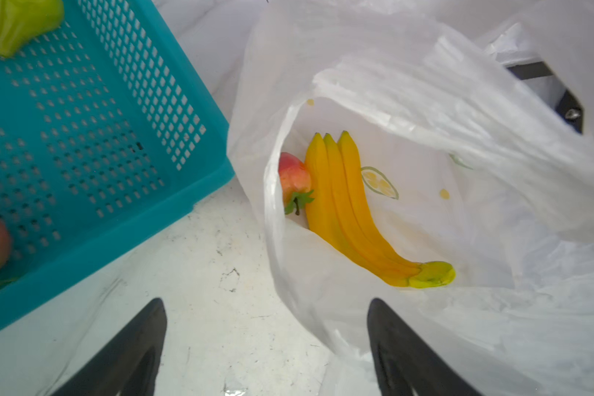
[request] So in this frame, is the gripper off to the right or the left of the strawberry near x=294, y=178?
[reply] Left
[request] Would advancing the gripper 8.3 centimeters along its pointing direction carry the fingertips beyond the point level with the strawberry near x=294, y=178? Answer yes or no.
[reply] No
